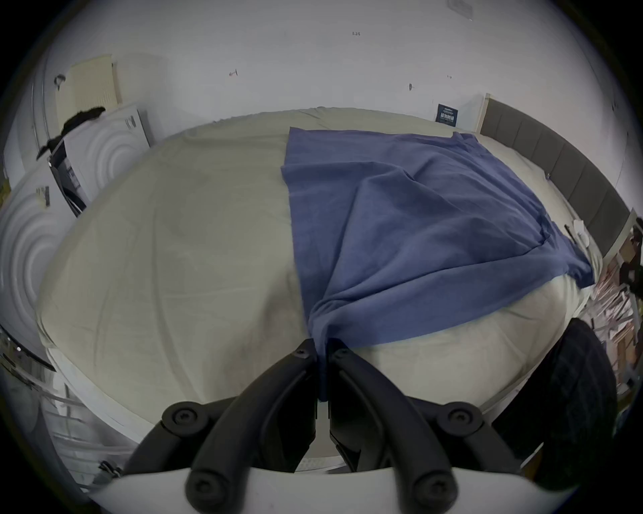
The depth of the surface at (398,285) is 0.133 meters.
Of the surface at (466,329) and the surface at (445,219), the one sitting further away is the surface at (445,219).
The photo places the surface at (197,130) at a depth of 0.610 meters.
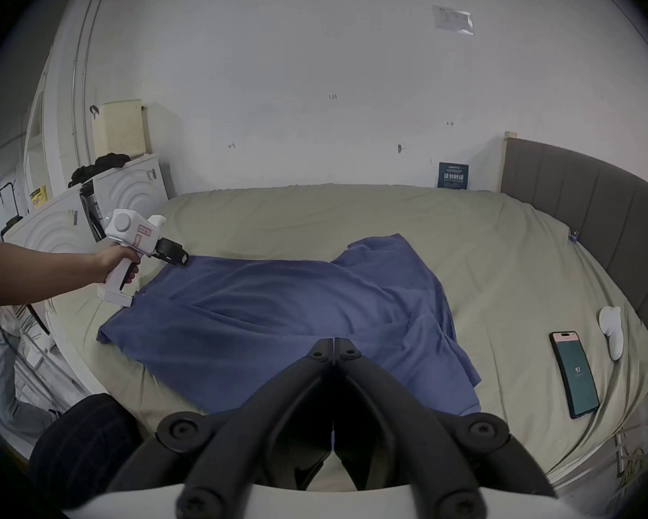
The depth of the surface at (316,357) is 0.090 meters.
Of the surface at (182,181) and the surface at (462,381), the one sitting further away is the surface at (182,181).
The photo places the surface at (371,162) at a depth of 1.065 meters.
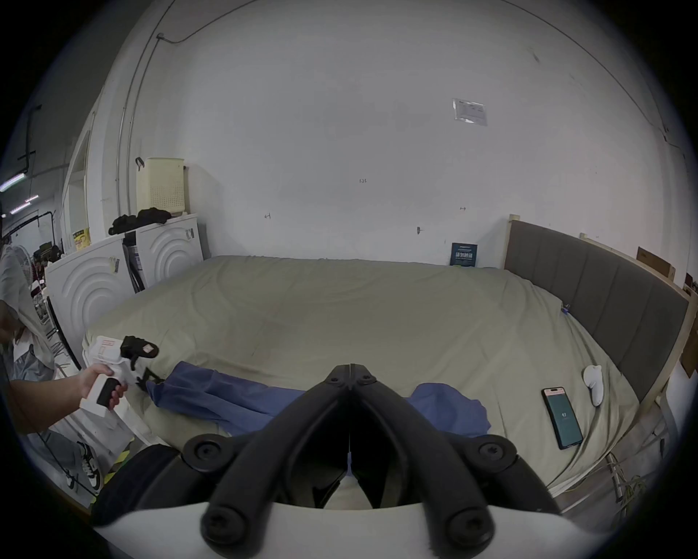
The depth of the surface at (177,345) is 0.442 meters.
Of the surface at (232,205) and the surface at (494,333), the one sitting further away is the surface at (232,205).
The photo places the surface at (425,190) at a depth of 1.089 meters.
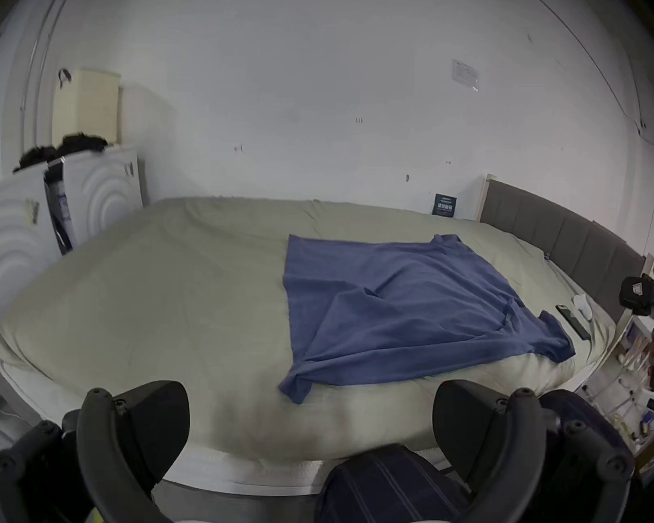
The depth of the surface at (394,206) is 1.360 meters.
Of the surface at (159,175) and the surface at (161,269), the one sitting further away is the surface at (159,175).
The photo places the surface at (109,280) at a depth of 0.372 meters.
